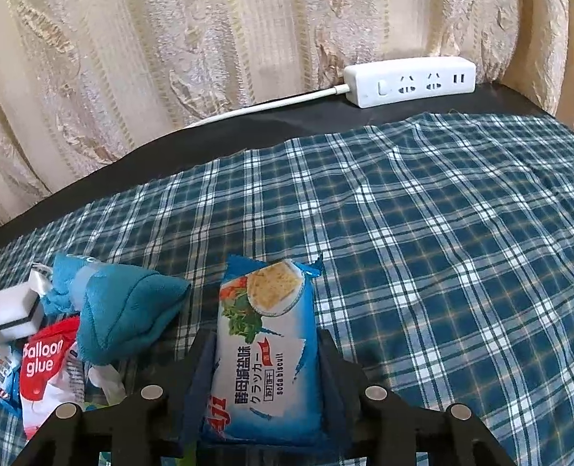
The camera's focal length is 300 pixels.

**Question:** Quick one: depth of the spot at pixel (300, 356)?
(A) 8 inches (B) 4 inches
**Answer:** (B)

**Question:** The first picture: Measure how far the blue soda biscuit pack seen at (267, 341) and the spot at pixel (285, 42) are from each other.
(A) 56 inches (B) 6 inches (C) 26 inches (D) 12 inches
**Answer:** (D)

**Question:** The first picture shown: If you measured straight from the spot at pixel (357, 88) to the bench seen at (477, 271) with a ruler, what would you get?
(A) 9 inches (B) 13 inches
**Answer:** (A)

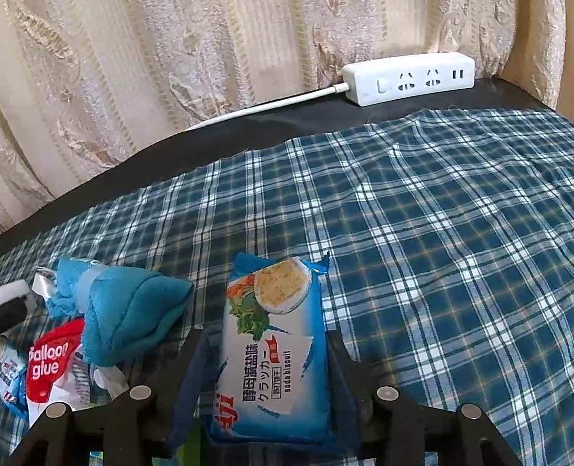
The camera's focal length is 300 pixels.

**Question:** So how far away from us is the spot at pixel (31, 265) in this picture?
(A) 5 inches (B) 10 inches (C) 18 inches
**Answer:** (B)

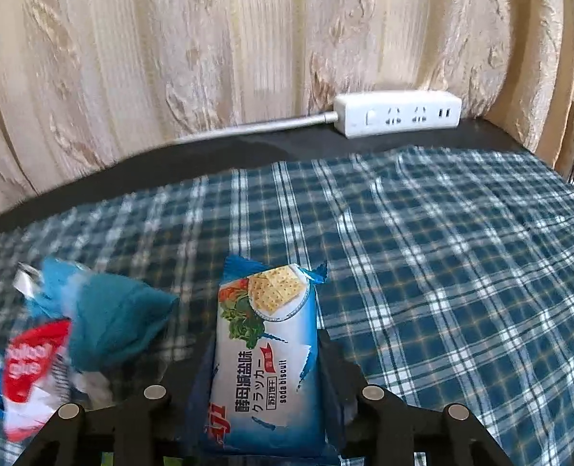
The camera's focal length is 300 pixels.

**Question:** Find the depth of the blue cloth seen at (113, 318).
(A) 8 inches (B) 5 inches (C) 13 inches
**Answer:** (B)

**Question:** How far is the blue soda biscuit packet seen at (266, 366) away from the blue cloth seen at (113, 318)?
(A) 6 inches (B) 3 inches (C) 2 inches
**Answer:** (B)

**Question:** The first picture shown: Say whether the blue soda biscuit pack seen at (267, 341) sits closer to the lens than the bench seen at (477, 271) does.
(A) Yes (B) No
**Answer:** (A)

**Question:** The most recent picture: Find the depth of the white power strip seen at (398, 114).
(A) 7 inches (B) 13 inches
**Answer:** (B)

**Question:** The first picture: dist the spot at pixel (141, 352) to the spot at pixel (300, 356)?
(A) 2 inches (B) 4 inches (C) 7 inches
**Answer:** (B)

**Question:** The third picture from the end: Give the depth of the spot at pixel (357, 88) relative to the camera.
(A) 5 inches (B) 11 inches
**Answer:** (B)

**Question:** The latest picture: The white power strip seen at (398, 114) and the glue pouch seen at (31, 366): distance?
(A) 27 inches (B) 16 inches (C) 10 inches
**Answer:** (B)

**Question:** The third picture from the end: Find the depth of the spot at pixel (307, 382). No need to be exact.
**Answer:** 4 inches

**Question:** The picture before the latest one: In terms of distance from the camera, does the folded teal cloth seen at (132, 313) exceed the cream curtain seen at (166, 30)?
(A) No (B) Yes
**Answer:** (A)

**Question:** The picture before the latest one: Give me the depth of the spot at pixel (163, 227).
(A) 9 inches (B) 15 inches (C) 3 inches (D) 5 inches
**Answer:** (A)

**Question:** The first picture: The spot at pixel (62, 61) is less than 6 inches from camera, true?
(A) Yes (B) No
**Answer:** (B)

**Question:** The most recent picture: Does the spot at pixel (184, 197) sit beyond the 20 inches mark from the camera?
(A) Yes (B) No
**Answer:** (B)

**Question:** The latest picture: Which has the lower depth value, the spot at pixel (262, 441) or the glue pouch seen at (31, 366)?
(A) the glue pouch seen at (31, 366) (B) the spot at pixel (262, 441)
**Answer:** (B)

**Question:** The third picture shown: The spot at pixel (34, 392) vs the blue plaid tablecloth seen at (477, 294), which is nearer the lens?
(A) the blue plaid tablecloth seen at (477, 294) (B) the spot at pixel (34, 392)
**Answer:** (B)

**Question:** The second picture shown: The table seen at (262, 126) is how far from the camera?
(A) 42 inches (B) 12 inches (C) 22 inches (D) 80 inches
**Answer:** (B)

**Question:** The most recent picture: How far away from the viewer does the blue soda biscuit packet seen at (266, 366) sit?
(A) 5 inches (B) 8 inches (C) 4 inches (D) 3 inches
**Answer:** (C)

